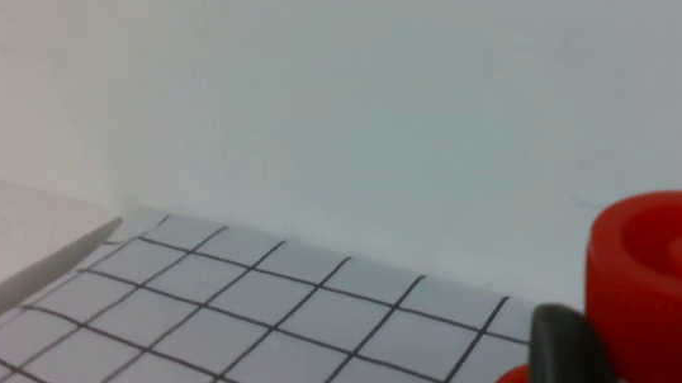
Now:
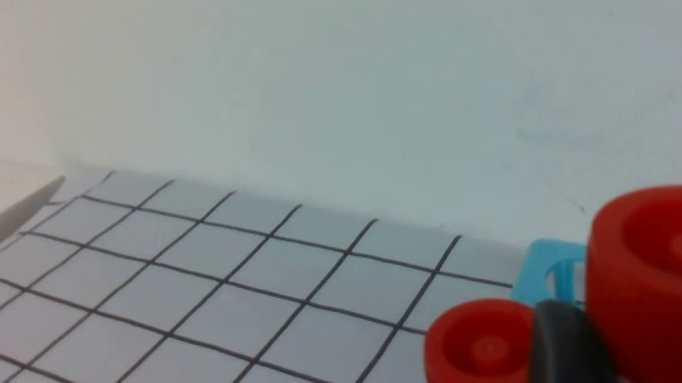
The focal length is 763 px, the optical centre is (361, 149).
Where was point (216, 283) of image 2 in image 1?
[266, 329]
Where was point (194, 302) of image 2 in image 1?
[244, 347]
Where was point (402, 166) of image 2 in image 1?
[453, 225]
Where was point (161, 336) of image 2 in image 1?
[212, 378]
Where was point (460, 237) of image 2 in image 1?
[508, 299]
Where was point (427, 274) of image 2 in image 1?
[474, 334]
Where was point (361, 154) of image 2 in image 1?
[413, 210]
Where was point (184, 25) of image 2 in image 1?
[250, 80]
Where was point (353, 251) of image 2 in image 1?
[400, 306]
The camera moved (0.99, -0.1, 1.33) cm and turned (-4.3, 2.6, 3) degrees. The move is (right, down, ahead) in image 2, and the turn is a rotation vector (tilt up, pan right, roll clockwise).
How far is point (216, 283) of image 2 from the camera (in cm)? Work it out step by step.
Match in image 1: (266, 329)
Lens distortion: small
With the camera's turn undone = (266, 329) rotated by (4.3, -2.6, -3) degrees = (240, 276)
Shift in x = 240 - 216 = 24 px
Pixels from centre = 240 - 361 = -121 px
Depth = (focal length * move right - pixels from centre * move ahead) / shift = (763 * 0.99 - (-121) * 1.33) / 24 = (755.37 - (-160.93)) / 24 = 916.3 / 24 = 38.2 cm
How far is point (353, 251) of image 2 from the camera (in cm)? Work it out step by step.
Match in image 1: (400, 306)
Lens distortion: small
With the camera's turn undone = (400, 306) rotated by (4.3, -2.6, -3) degrees = (372, 246)
Shift in x = 372 - 353 = 19 px
Pixels from centre = 372 - 361 = 11 px
Depth = (focal length * move right - pixels from centre * move ahead) / shift = (763 * 0.99 - 11 * 1.33) / 19 = (755.37 - 14.63) / 19 = 740.74 / 19 = 39.0 cm
